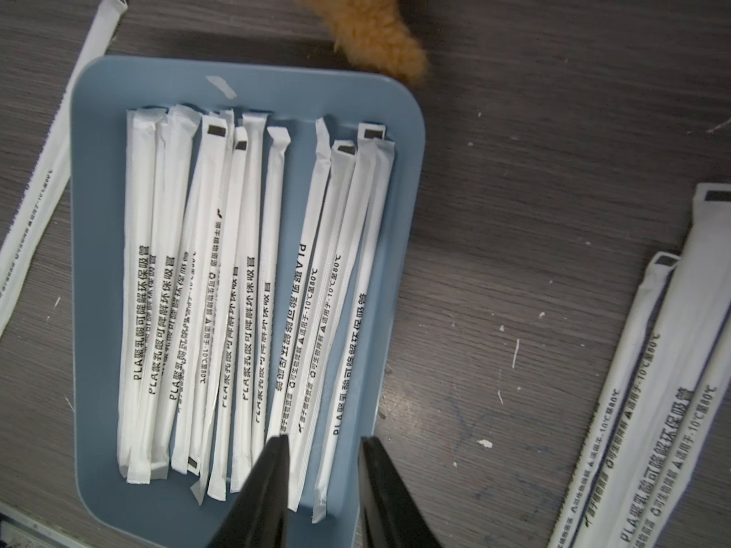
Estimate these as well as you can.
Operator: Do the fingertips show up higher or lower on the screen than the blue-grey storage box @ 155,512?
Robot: Higher.
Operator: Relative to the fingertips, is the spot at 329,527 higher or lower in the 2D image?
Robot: Lower.
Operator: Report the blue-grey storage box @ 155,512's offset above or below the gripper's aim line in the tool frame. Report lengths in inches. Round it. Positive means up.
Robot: -6
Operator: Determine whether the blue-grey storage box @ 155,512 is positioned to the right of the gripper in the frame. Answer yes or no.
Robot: No.
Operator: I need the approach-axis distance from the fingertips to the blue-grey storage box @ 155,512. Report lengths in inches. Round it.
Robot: 2
